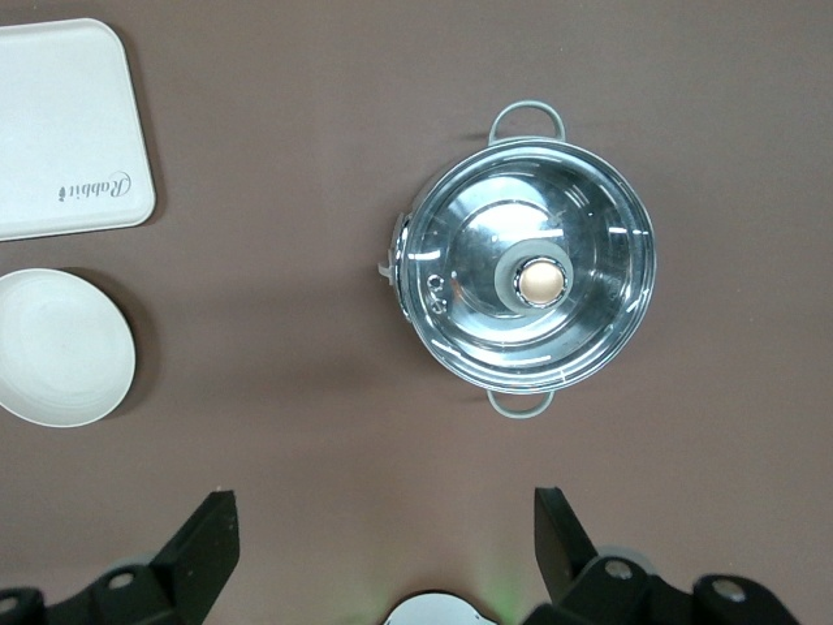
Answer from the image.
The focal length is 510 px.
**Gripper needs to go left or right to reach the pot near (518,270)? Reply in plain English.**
Horizontally, the pot near (518,270) is offset from the gripper to the right.

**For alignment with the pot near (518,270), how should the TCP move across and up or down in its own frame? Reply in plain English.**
The sideways and vertical offset from the gripper's axis to the pot near (518,270) is 0.098 m to the right and 0.066 m up.

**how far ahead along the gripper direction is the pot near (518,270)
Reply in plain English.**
Moving straight along its axis, the tool tip reaches the level of the pot near (518,270) after 0.277 m.

